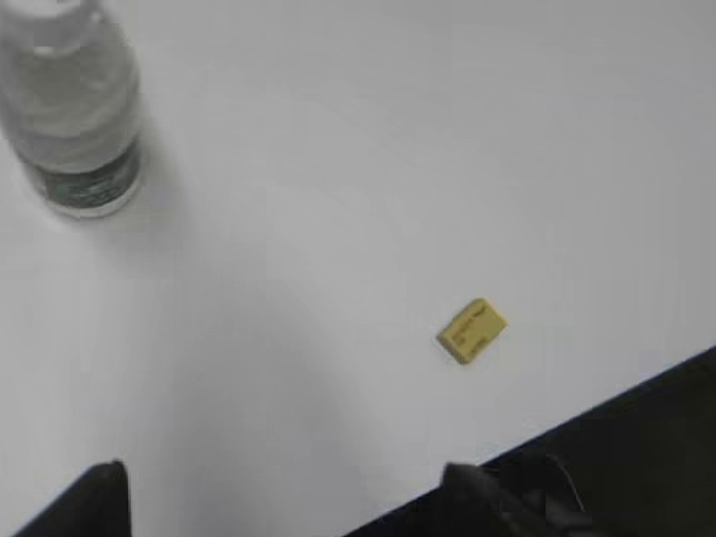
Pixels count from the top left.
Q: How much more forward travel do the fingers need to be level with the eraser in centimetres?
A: 26.1 centimetres
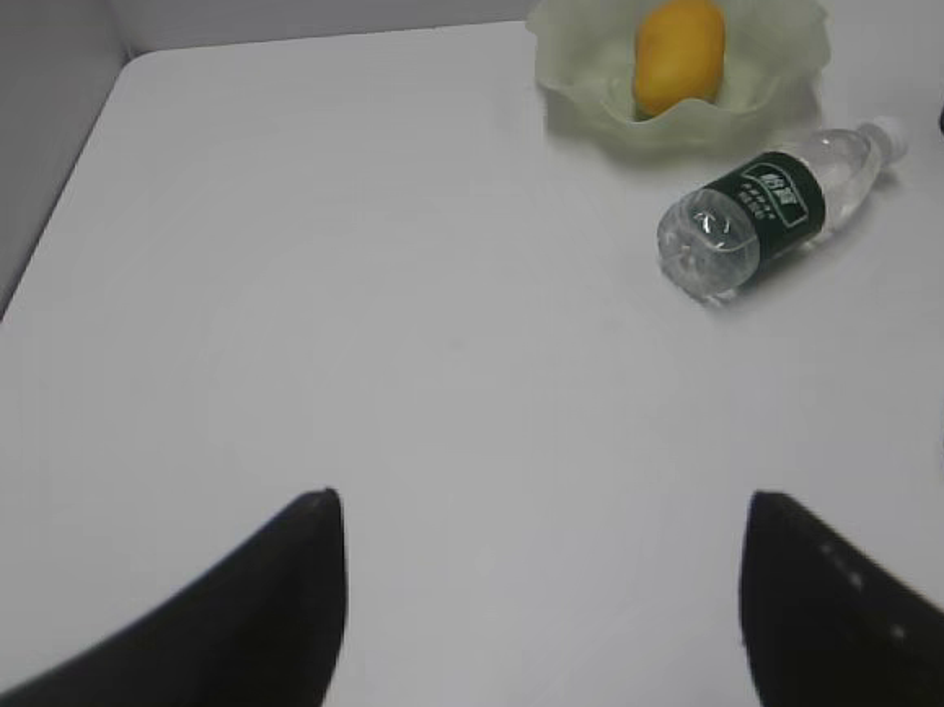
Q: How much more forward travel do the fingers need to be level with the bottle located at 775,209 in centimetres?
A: 32.7 centimetres
